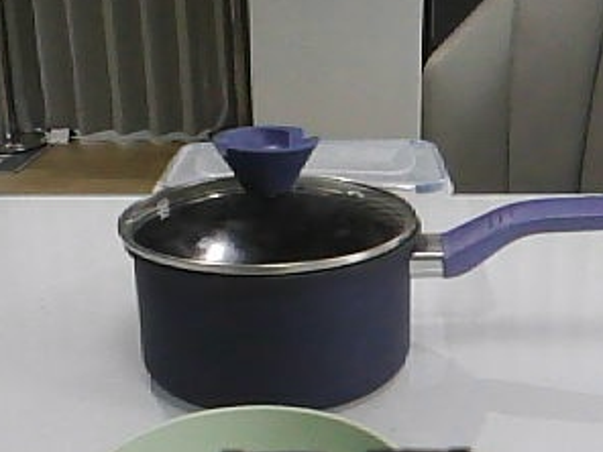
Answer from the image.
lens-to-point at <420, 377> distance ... 58.1 centimetres
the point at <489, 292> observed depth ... 70.2 centimetres
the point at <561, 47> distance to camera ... 157.4 centimetres
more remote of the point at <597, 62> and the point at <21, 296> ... the point at <597, 62>
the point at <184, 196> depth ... 60.4 centimetres
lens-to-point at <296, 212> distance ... 57.3 centimetres
